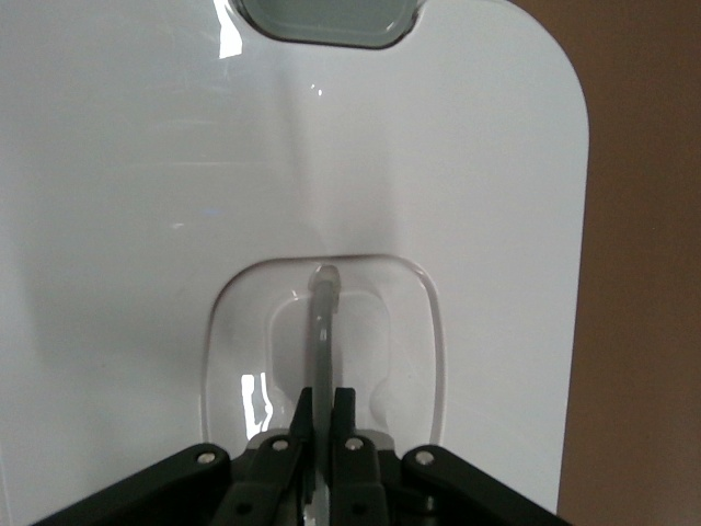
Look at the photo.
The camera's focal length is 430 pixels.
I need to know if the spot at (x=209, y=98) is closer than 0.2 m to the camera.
yes
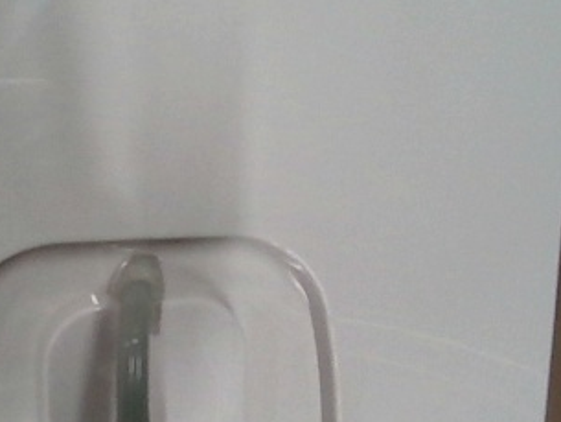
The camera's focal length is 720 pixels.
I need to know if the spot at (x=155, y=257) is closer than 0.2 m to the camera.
yes
